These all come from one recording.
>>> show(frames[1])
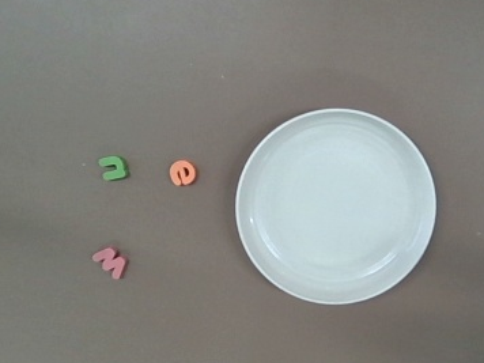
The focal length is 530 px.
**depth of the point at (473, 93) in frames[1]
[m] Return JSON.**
{"estimate_m": 0.501}

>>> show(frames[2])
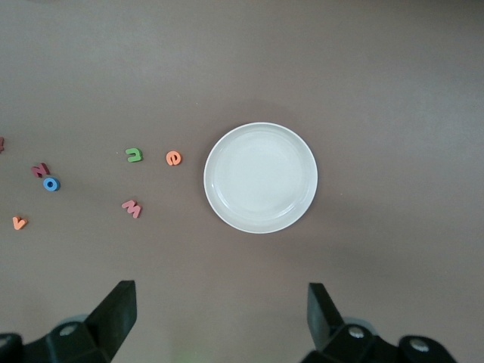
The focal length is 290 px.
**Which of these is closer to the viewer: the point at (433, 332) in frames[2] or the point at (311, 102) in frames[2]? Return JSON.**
{"estimate": "point at (311, 102) in frames[2]"}

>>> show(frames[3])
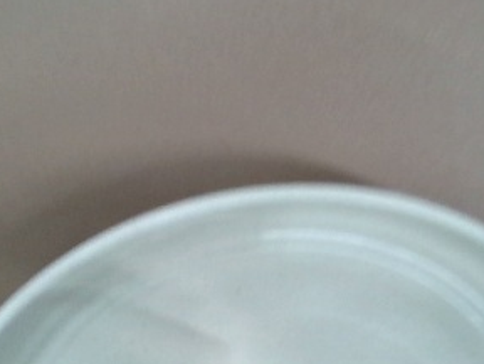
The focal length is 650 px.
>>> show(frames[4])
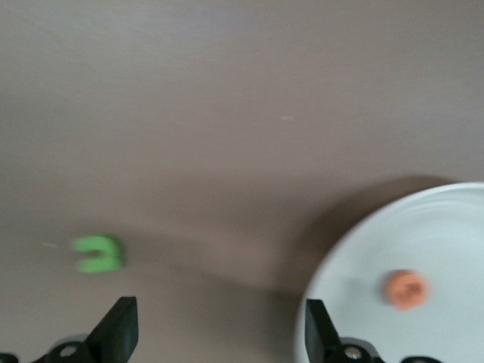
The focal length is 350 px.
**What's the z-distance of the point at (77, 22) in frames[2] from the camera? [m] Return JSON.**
{"estimate_m": 0.481}

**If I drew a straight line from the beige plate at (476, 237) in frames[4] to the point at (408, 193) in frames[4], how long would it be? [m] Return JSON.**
{"estimate_m": 0.055}

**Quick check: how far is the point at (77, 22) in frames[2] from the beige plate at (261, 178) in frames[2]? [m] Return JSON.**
{"estimate_m": 0.403}

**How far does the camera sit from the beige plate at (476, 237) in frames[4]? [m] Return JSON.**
{"estimate_m": 0.224}

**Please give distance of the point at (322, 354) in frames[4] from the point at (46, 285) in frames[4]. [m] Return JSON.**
{"estimate_m": 0.191}

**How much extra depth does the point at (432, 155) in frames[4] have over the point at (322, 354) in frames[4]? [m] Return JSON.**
{"estimate_m": 0.105}

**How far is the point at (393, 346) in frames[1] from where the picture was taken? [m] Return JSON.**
{"estimate_m": 0.552}

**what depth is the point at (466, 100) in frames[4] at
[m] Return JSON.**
{"estimate_m": 0.215}

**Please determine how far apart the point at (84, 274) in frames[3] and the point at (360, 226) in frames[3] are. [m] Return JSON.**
{"estimate_m": 0.069}

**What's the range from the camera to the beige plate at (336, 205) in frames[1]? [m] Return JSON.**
{"estimate_m": 0.532}

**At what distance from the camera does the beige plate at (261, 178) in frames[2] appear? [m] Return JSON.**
{"estimate_m": 0.529}

